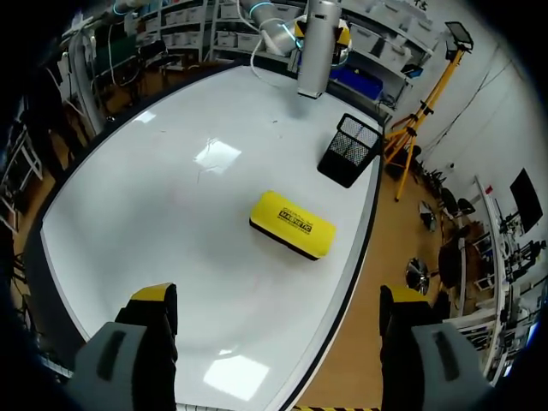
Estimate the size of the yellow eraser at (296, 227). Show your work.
Actual span: about 10.9 cm
Edges: (255, 204), (329, 246)
Apparent span = sqrt((329 - 255)^2 + (246 - 204)^2) = 85 px
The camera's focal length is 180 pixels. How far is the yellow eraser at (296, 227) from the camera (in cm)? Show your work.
Depth = focal length * actual span / apparent span = 180 * 10.9 / 85 = 23.1 cm
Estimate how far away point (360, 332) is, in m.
0.87
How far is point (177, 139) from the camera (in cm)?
29.4
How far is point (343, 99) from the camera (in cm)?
53.6
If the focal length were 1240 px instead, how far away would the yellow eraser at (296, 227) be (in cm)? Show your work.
Depth = focal length * actual span / apparent span = 1240 * 10.9 / 85 = 159.0 cm
